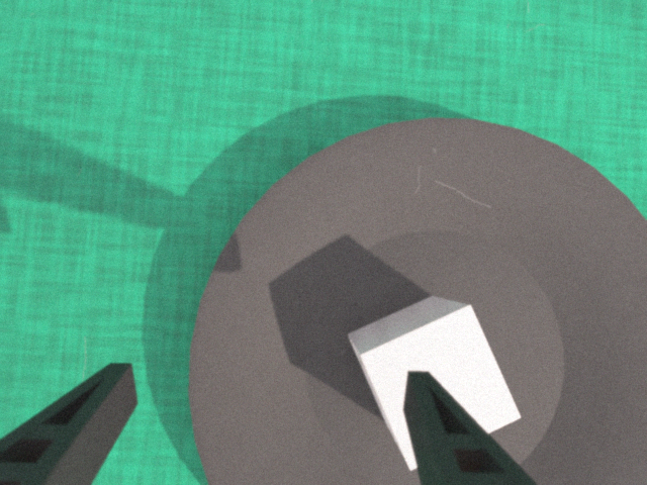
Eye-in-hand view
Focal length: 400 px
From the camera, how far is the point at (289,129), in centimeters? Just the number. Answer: 16.4
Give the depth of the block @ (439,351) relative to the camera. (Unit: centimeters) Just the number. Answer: 12.1
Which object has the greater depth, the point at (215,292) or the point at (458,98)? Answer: point at (458,98)
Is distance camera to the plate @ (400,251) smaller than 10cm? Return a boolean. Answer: False
